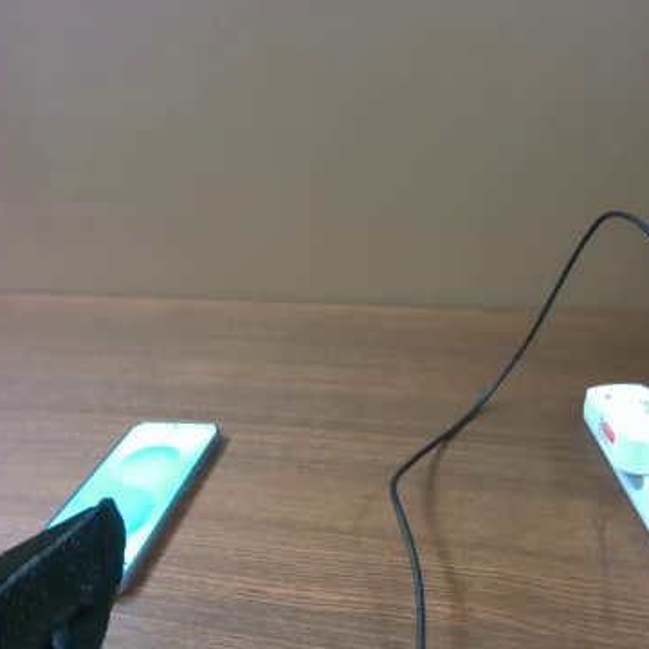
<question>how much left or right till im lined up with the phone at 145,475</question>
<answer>17.4 cm left.</answer>
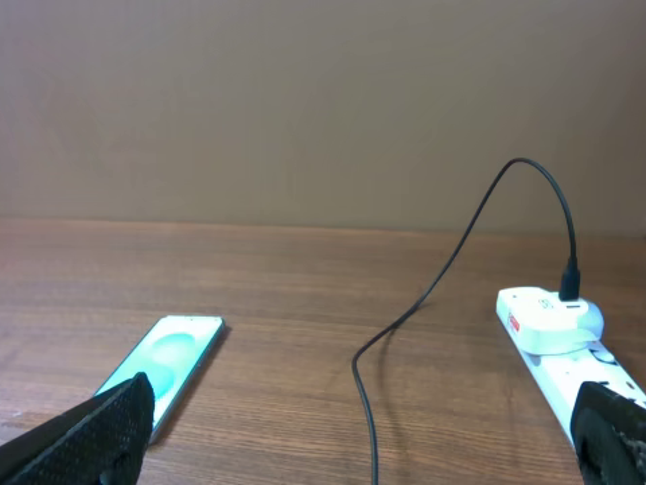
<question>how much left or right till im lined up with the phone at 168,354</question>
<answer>17.4 cm left.</answer>
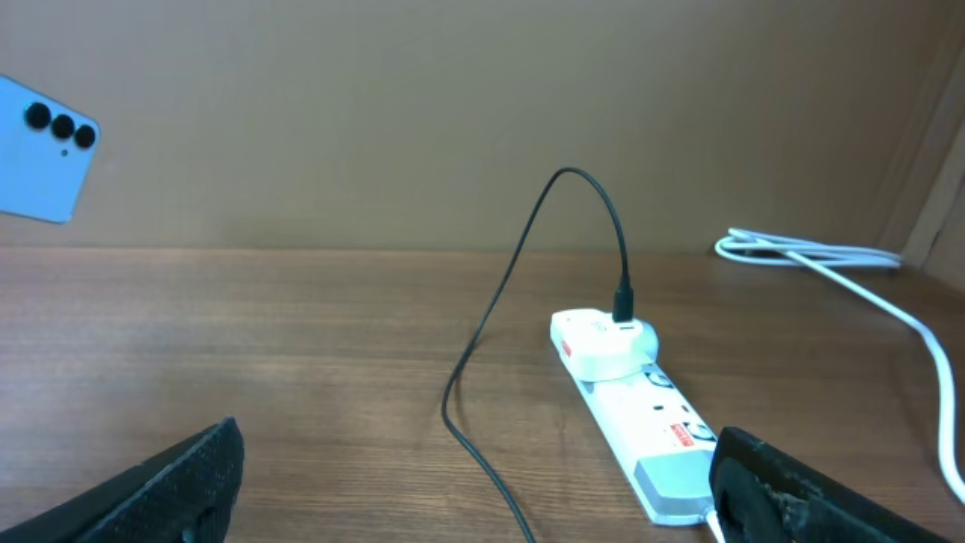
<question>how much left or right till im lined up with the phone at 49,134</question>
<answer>24.0 cm left.</answer>
